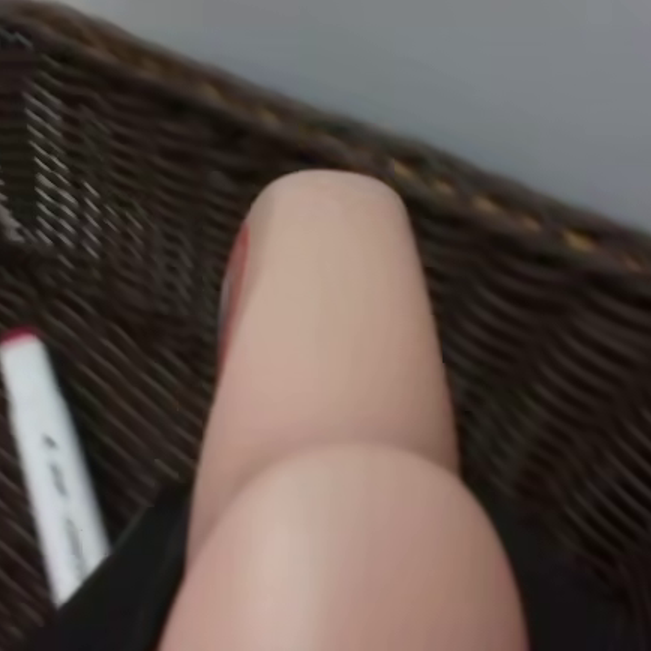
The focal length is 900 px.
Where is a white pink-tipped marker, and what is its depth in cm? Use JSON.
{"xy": [50, 464], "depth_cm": 24.8}
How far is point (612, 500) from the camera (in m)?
0.229
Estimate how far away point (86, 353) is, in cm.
29.1
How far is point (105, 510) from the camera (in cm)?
25.7
